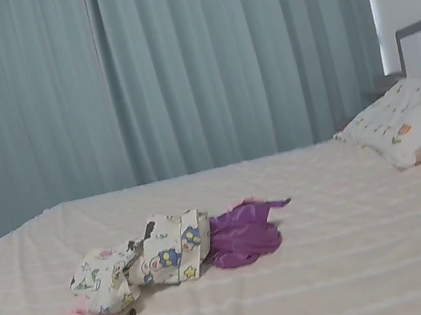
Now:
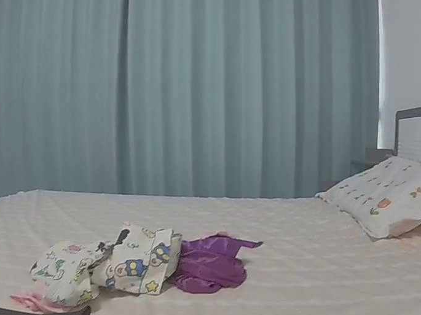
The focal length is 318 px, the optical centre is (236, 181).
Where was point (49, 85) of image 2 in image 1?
[43, 99]
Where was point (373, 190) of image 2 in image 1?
[391, 118]
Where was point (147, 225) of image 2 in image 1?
[172, 211]
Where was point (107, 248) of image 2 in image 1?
[137, 245]
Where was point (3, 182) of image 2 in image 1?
[28, 204]
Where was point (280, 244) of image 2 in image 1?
[309, 196]
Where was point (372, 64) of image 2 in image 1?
out of view
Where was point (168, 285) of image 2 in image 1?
[205, 266]
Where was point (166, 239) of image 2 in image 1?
[192, 221]
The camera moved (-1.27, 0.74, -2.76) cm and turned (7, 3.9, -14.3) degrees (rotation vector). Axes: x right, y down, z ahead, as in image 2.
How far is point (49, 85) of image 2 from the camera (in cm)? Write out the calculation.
Match in image 1: (43, 99)
Lens distortion: too large to triangulate
Estimated depth: about 189.3 cm
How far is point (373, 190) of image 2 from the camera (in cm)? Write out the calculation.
Match in image 1: (391, 118)
Lens distortion: too large to triangulate
Estimated depth: about 114.9 cm
